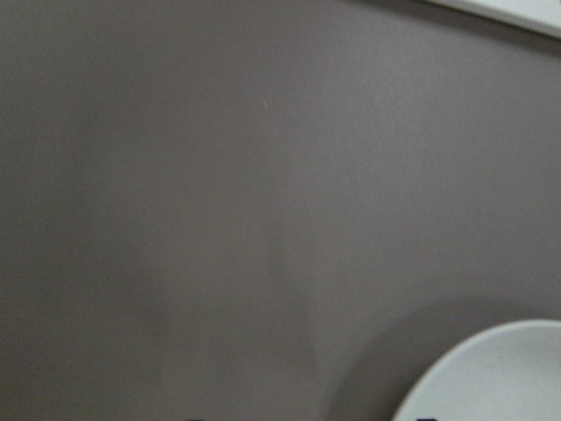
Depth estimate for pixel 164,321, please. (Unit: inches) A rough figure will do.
Pixel 164,321 sits 8 inches from the camera.
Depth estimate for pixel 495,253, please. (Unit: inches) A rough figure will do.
Pixel 495,253 sits 9 inches from the camera.
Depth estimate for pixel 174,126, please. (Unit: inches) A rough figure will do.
Pixel 174,126 sits 9 inches from the camera.
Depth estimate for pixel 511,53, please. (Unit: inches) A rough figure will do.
Pixel 511,53 sits 10 inches from the camera.
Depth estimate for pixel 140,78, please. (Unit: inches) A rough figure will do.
Pixel 140,78 sits 9 inches from the camera.
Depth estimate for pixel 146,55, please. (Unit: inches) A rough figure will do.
Pixel 146,55 sits 9 inches from the camera.
